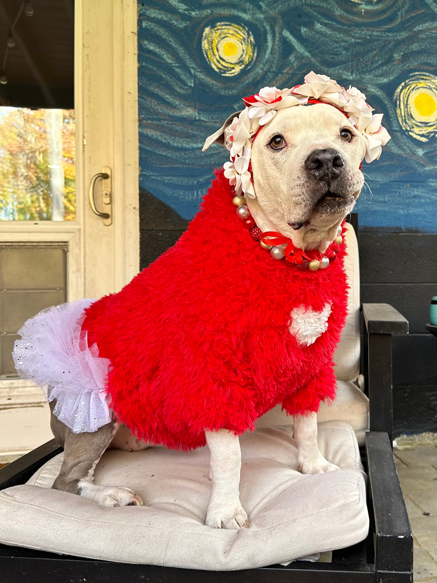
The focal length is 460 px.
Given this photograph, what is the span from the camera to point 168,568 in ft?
2.51

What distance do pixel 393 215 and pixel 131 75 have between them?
4.32 ft

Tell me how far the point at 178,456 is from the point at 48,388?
0.37m

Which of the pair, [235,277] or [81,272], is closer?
[235,277]

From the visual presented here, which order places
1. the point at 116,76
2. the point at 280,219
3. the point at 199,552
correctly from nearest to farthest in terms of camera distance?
the point at 199,552 → the point at 280,219 → the point at 116,76

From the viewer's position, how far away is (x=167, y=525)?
794 millimetres

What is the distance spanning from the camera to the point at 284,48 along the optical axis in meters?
2.03

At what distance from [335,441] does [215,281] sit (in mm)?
582

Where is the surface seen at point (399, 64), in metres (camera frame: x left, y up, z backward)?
(-0.82, 1.02, -2.08)

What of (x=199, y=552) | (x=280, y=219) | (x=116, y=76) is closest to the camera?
(x=199, y=552)

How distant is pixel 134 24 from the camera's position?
1.95 metres

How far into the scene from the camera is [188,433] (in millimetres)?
1008

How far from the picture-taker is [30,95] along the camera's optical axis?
201cm

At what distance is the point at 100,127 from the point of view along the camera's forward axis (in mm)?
2006

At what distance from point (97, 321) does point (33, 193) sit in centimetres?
120

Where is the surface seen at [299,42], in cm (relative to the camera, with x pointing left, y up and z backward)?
(-36, 110, -204)

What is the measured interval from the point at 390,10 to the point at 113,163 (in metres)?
1.43

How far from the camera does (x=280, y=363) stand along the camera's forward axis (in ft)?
2.86

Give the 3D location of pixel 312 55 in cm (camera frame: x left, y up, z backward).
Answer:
(-42, 105, -204)

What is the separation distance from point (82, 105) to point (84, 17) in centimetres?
37

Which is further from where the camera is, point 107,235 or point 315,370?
point 107,235

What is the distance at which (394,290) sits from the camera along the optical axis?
2.15 meters
